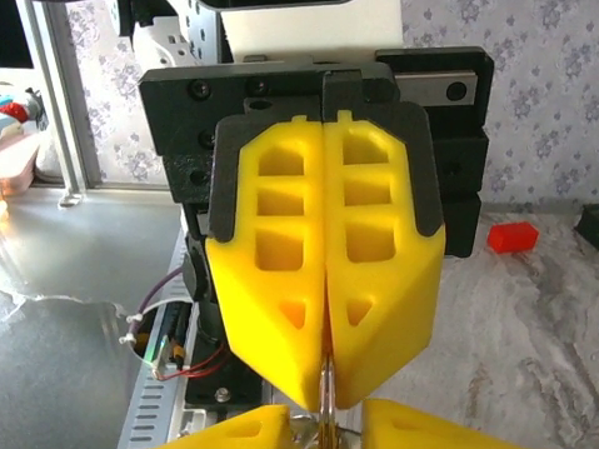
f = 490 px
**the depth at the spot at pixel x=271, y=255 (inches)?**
4.2 in.

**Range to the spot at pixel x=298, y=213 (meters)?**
0.111 m.

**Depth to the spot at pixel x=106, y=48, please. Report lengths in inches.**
26.4 in.

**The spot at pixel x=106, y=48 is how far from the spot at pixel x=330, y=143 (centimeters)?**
65.3 cm.

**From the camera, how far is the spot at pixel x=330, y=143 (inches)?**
4.6 in.

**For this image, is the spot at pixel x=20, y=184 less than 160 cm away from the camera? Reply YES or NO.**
YES.

